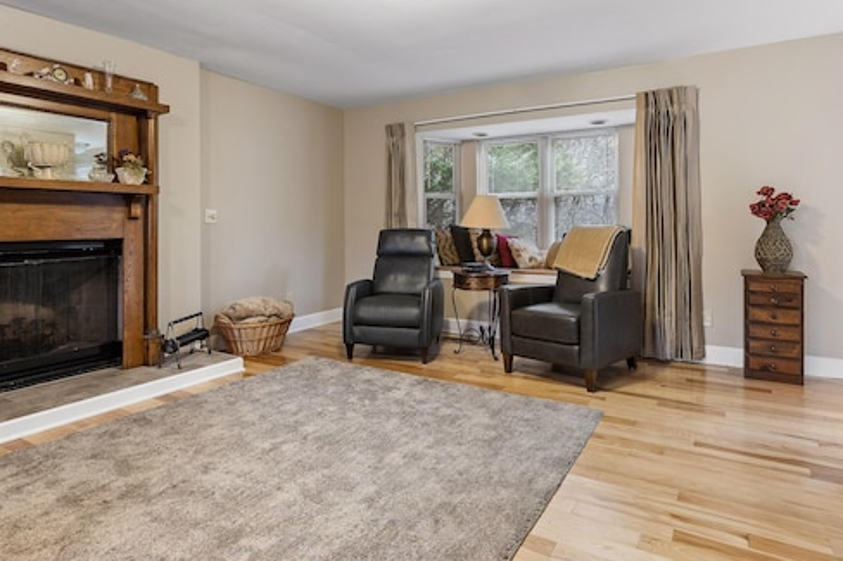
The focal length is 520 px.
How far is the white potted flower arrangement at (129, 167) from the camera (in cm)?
352.7
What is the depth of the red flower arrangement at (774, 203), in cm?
358.4
